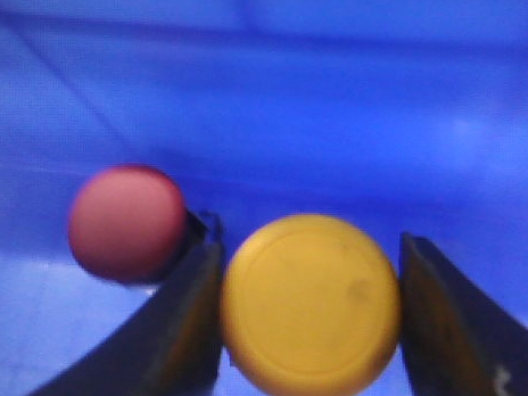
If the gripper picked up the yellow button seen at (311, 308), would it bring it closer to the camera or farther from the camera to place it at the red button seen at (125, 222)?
farther
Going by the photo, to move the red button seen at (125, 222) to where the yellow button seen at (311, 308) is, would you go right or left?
right
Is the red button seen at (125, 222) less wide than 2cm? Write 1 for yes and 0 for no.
0
